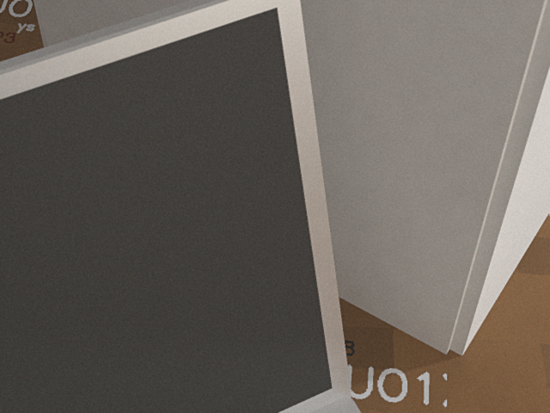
Depth estimate for point (523, 231), please. Measure in cm. No need to be exact. Don't use digits.
fifty centimetres
Depth estimate for point (159, 379), please. Measure in cm. No need to be exact. Don't use digits.
forty-two centimetres
Depth estimate for point (299, 247), please. Measure in cm. No need to be exact. Don't use digits.
forty-two centimetres
